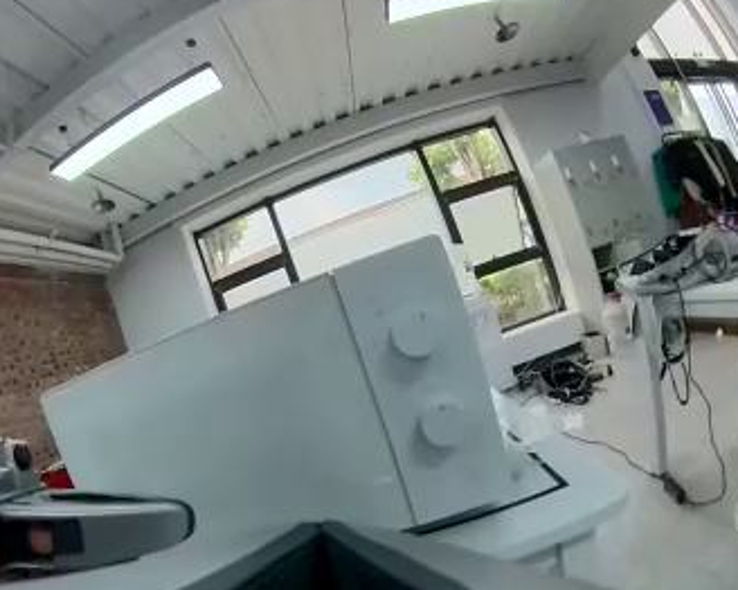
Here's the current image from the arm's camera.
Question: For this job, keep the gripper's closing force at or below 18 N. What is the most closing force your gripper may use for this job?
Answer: 18 N

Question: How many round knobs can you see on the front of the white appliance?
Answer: Two knobs

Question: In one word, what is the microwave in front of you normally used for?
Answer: Heating

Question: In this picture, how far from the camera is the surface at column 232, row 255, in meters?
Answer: 3.4 m

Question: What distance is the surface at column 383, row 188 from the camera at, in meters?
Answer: 3.4 m

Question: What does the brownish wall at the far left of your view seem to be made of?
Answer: It seems to be made of brick.

